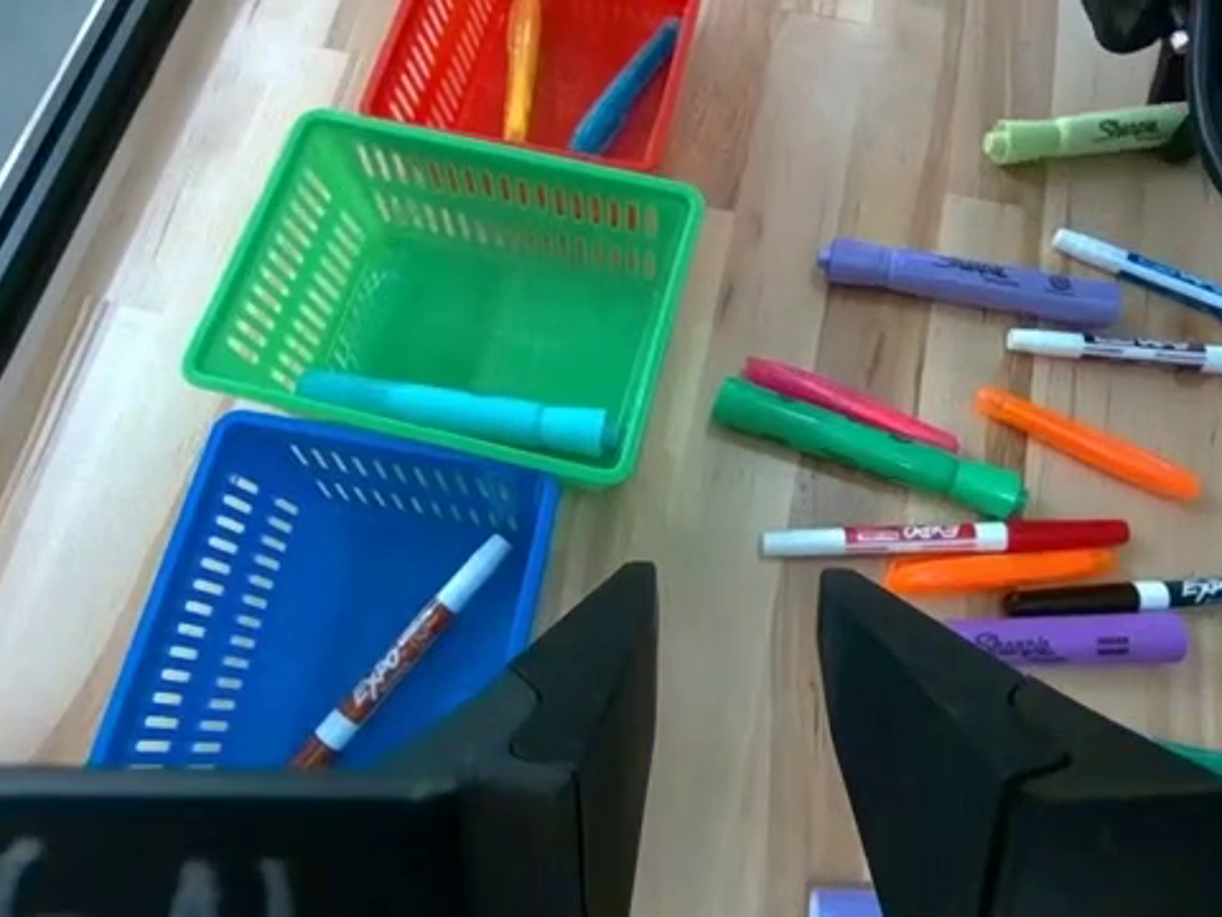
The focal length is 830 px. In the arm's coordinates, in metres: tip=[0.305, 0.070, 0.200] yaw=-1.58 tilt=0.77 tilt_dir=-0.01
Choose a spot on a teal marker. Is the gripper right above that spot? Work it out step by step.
Teal marker: at (456, 406)
Where the gripper would land: (711, 750)
Error right in the picture ≈ -0.093 m
Error up in the picture ≈ 0.119 m
Picture right, in the arm's axes = (cos(yaw), sin(yaw)) = (cos(-1.58), sin(-1.58)) = (-0.009, -1.000)
Picture up, in the arm's axes = (-sin(yaw), cos(yaw)) = (1.000, -0.009)
Move = error right · picture right + error up · picture up = -0.093 · (-0.009, -1.000) + 0.119 · (1.000, -0.009) = (0.120, 0.092) m
Target = tip + move = (0.305, 0.070) + (0.120, 0.092) = (0.425, 0.162) m
Length of the move = √(0.120² + 0.092²) = 0.151 m
Lined up (within 0.02 m)? 0.151 ≥ 0.02, so no
